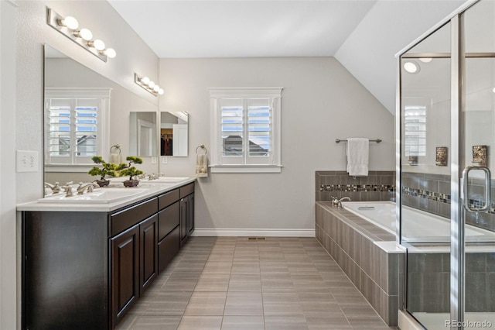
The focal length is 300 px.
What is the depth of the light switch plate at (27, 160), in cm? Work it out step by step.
Endpoints: (16, 161), (38, 161)
Physical size ≈ 13.3 cm
Size in pixels = 38 - 16 = 22 px
Distance from the camera = focal length · physical size / size in pixels = 300 · 13.3 / 22 = 181.4 cm
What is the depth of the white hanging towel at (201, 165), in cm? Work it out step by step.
Endpoints: (202, 154), (202, 177)
Physical size ≈ 31.4 cm
Size in pixels = 177 - 154 = 23 px
Distance from the camera = focal length · physical size / size in pixels = 300 · 31.4 / 23 = 409.6 cm
